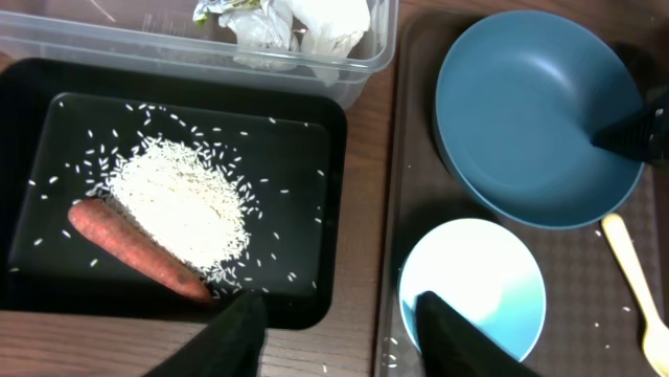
(1) The black tray seen at (43,283) on the left side of the tool?
Solution: yes
(2) What's the hand-relative offset to the crumpled paper scraps seen at (330,19)?
Solution: 0.5 centimetres to the left, 7.5 centimetres up and 24.6 centimetres forward, relative to the hand.
(3) Would moving the gripper 20 centimetres in its pointing direction leave it still before the black tray seen at (43,283)?
Solution: no
